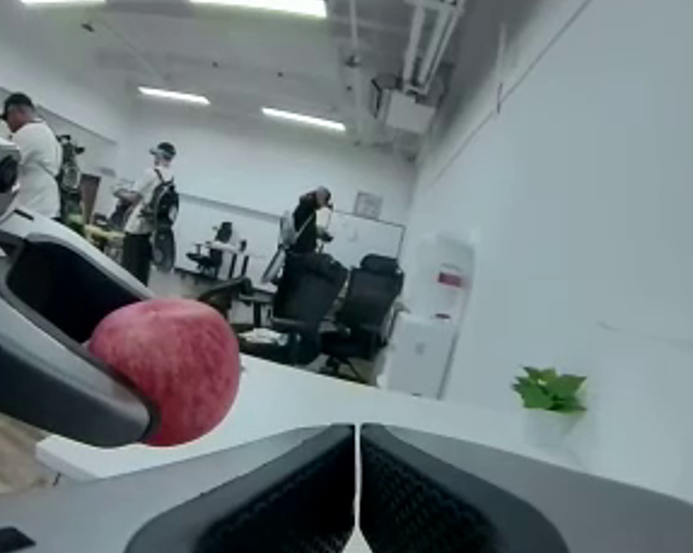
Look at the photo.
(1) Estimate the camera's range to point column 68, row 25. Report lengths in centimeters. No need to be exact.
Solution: Roughly 363cm.
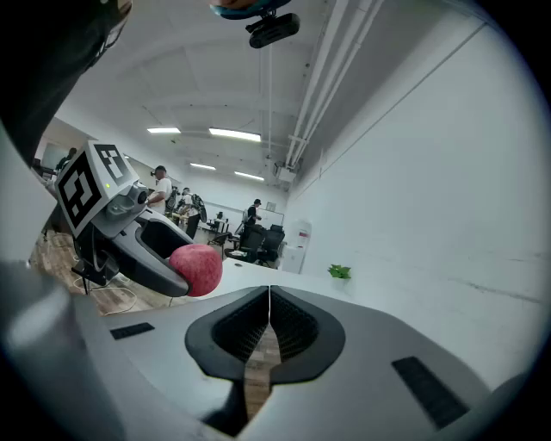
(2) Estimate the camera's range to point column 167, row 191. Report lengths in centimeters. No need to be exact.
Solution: Roughly 174cm.
